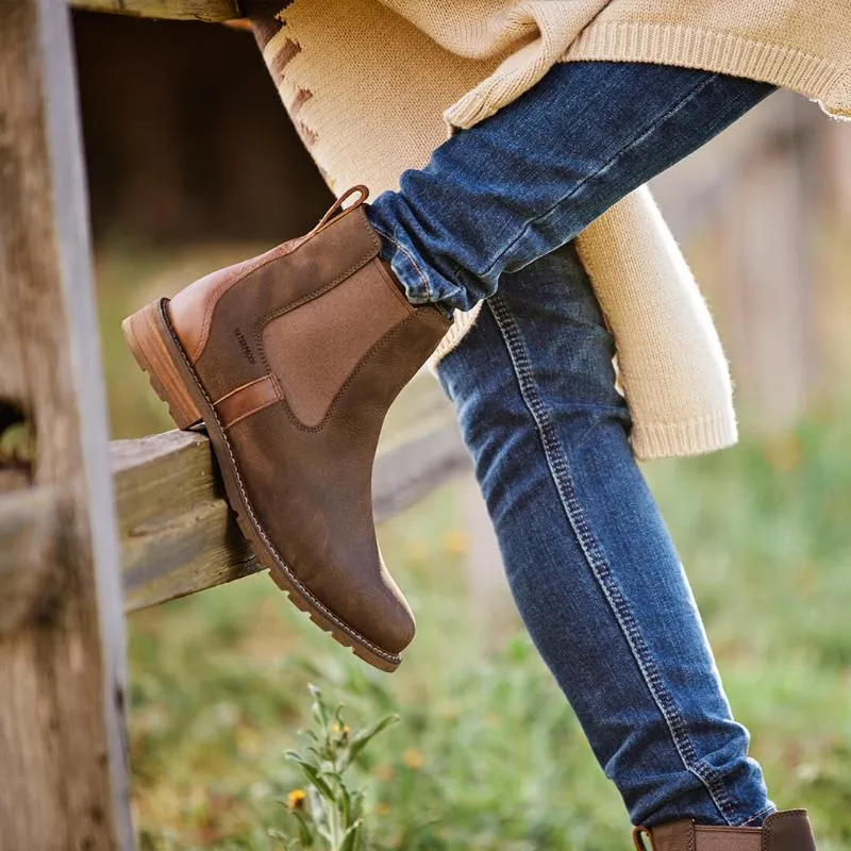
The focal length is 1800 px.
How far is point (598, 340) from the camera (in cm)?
129.0
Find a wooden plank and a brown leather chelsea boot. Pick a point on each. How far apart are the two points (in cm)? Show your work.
Wooden plank: pixel (201, 516), depth ≈ 115.4 cm
Brown leather chelsea boot: pixel (302, 407), depth ≈ 117.6 cm
Difference in the image plane ≈ 9.4 cm
Depth difference = 117.6 - 115.4 = 2.2 cm
Distance = √(difference in the image plane² + depth difference²) = √(9.4² + 2.2²) = 9.7 cm
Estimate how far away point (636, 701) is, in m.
1.217
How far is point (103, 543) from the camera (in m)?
1.016
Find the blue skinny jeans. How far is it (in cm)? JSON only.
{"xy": [576, 414], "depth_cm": 125.9}
